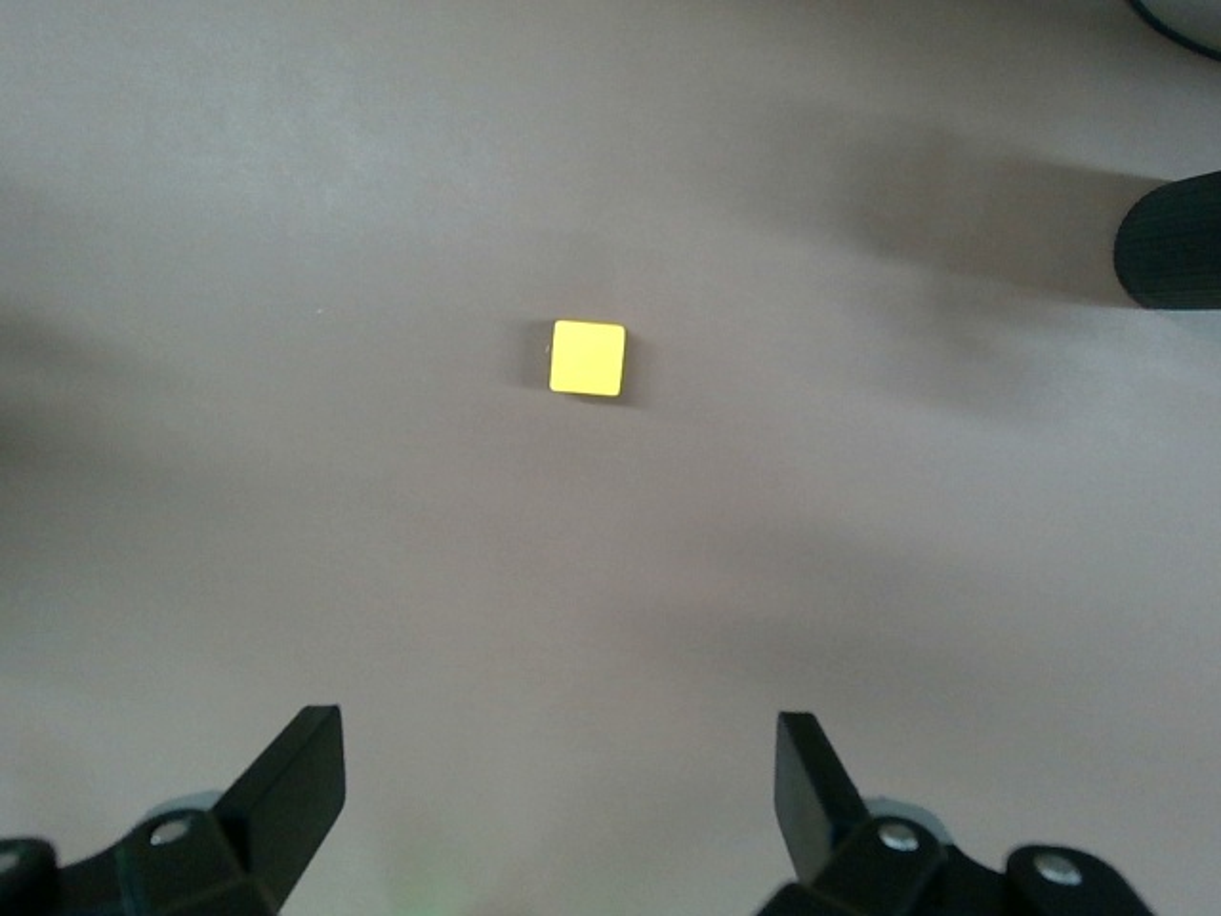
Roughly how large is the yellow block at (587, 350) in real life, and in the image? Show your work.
Physical size ≈ 5.0 cm
Opposite edges: (584, 394), (590, 324)
Apparent size = √((590 - 584)² + (394 - 324)²) = 70 px
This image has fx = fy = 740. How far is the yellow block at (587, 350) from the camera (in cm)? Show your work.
Depth = focal length · physical size / apparent size = 740 · 5.0 / 70 = 52.9 cm
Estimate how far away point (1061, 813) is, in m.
0.66
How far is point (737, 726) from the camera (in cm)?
63.5
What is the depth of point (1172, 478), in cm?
60.3
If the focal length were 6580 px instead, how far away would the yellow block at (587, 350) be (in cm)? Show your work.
Depth = focal length · physical size / apparent size = 6580 · 5.0 / 70 = 470.0 cm
